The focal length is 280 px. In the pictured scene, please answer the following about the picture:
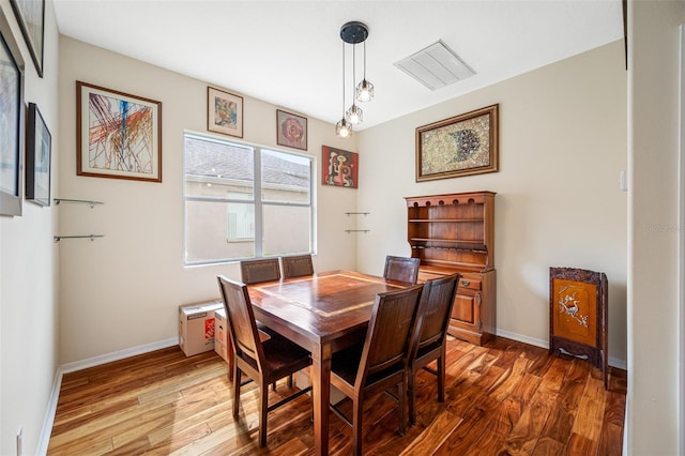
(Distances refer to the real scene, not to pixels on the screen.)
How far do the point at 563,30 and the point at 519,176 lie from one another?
51.8 inches

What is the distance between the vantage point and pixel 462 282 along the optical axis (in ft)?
10.2

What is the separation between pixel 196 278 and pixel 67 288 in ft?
3.38

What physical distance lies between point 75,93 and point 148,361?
8.22 feet

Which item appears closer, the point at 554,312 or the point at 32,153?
the point at 32,153

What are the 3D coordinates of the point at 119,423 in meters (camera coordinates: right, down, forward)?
(-1.47, 1.28, 1.82)

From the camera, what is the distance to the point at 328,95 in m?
3.51

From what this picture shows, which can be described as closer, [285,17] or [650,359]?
[650,359]

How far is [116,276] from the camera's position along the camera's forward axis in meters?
2.63

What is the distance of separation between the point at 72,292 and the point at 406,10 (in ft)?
11.9

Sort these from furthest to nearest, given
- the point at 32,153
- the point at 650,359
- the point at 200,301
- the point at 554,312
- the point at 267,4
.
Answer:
the point at 200,301
the point at 554,312
the point at 267,4
the point at 32,153
the point at 650,359

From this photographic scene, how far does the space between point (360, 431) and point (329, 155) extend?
12.2ft

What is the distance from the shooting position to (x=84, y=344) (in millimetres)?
2473

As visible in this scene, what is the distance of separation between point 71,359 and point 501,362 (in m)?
3.88

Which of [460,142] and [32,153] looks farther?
[460,142]

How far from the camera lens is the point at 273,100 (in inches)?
143

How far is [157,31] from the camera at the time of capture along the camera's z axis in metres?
2.35

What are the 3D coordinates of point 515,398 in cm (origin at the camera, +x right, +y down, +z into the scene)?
(129, 128, 207)

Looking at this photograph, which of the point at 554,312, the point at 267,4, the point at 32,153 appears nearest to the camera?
the point at 32,153

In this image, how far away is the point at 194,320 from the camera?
2750 millimetres

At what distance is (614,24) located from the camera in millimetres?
2242

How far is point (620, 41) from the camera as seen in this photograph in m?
2.44

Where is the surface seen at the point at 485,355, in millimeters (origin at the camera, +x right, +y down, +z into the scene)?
(1417, 1268, 2740)
